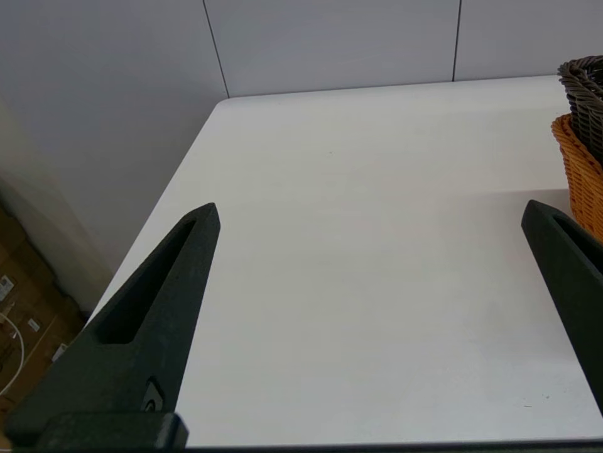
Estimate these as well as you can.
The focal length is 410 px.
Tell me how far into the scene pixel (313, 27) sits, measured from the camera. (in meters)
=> Approx. 0.668 meters
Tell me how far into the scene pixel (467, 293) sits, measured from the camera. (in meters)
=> Approx. 0.343 meters
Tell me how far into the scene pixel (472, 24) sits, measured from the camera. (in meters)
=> Approx. 0.643 meters
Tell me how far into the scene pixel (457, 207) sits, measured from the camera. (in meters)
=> Approx. 0.435 meters
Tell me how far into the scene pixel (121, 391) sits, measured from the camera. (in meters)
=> Approx. 0.066 meters
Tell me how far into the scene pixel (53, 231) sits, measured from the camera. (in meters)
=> Approx. 1.008 meters
